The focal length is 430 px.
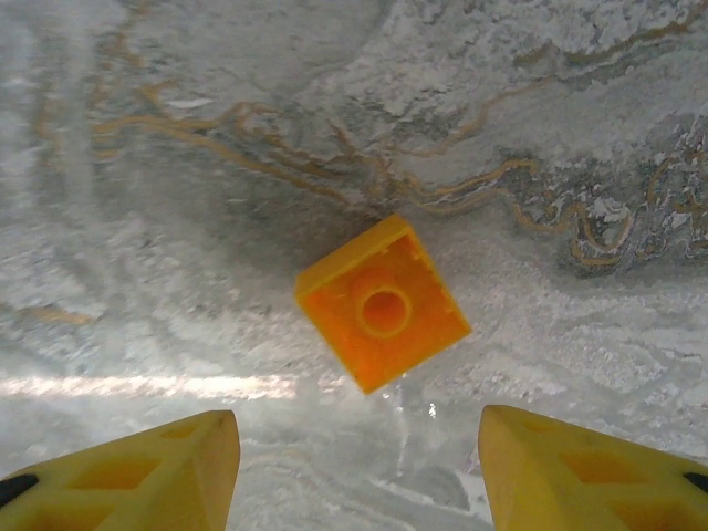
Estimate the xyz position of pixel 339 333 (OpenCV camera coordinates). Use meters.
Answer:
(-0.004, 0.016, 0.105)

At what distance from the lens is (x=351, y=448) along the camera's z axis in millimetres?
138

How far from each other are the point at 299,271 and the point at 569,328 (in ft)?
0.28

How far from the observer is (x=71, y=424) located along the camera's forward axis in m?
0.13

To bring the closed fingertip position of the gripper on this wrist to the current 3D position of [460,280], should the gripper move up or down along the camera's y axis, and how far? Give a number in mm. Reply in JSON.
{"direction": "up", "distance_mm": 31}

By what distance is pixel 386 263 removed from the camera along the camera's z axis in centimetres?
10.6

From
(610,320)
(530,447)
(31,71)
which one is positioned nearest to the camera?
(530,447)

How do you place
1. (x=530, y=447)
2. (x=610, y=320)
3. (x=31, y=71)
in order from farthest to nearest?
(x=610, y=320)
(x=31, y=71)
(x=530, y=447)

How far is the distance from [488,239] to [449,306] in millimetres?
30

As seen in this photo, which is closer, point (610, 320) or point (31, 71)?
point (31, 71)

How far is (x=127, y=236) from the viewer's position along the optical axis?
0.11 metres

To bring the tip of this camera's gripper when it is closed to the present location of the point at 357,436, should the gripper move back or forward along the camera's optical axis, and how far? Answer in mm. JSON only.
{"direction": "forward", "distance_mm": 44}

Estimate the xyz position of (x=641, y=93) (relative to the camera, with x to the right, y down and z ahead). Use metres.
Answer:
(0.078, -0.047, 0.117)

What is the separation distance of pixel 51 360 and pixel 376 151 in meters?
0.11

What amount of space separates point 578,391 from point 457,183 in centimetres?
8.2

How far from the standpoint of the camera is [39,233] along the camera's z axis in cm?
11.1

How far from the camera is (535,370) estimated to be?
0.452 feet

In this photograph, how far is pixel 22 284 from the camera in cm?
11.4

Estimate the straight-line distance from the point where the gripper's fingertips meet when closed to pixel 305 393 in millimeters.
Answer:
41

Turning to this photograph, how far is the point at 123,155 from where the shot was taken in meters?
0.11

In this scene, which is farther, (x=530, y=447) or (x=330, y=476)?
(x=330, y=476)

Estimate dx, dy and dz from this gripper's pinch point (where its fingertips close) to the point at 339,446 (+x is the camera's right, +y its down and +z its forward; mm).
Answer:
(-6, 22, 44)

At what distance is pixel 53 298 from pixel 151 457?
0.07 m

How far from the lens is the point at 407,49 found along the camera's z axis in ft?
0.35

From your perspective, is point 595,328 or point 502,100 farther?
point 595,328

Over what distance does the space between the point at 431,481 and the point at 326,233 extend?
0.303 feet

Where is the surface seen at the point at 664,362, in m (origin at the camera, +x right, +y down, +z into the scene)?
(0.103, 0.032, 0.142)
